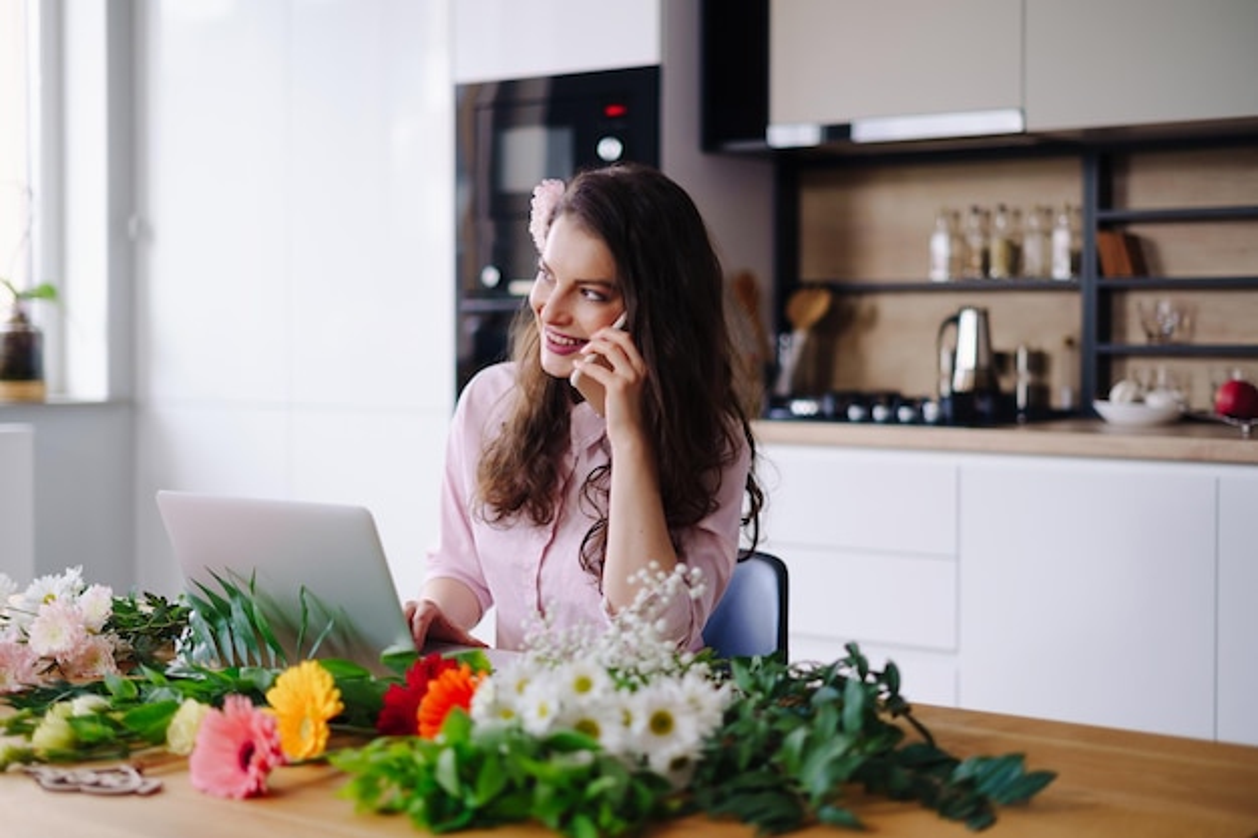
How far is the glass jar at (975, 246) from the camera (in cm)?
416.4
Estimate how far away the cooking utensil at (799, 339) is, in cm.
433.6
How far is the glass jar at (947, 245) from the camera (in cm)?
418.8
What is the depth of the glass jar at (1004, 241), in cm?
409.8
